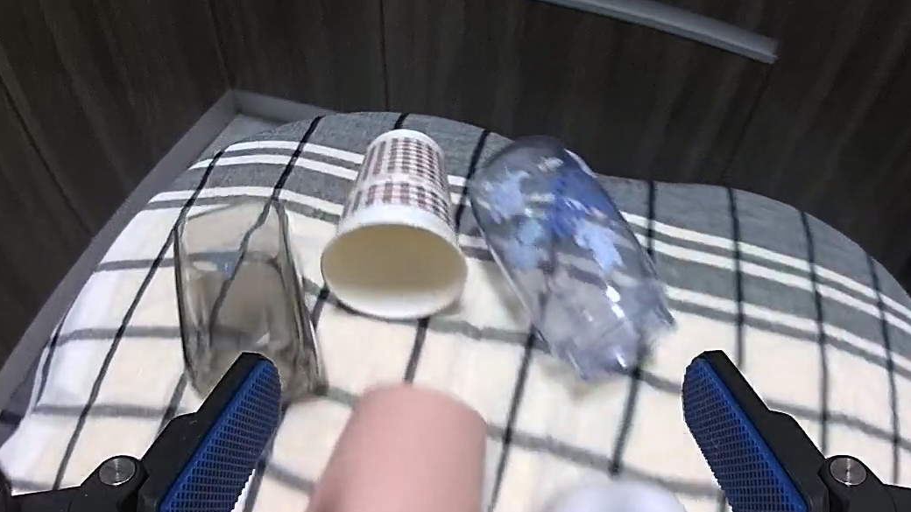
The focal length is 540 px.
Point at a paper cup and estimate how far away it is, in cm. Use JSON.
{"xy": [392, 262], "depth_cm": 26.0}
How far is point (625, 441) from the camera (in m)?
0.245
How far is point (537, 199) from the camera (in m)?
0.259
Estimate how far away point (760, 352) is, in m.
0.277
